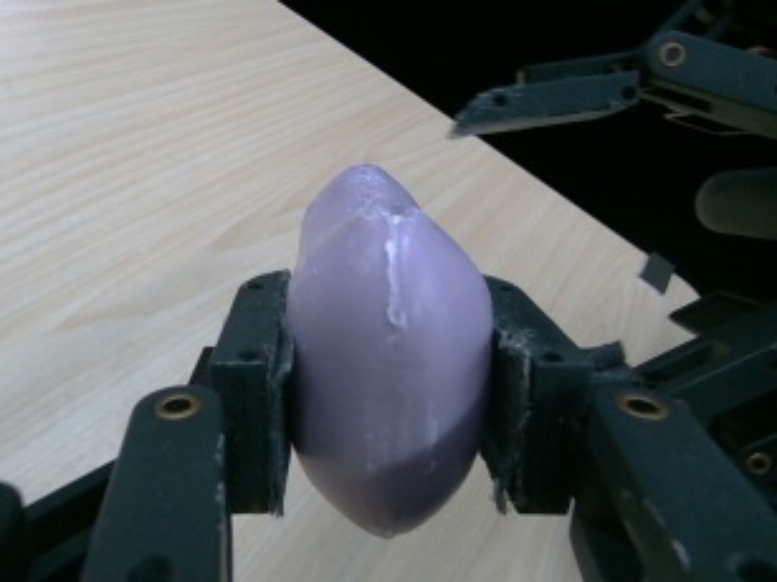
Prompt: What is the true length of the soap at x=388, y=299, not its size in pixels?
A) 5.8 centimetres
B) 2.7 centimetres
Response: A

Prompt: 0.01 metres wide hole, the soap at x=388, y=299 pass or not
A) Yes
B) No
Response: B

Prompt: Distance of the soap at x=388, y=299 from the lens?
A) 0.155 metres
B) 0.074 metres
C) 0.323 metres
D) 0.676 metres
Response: B

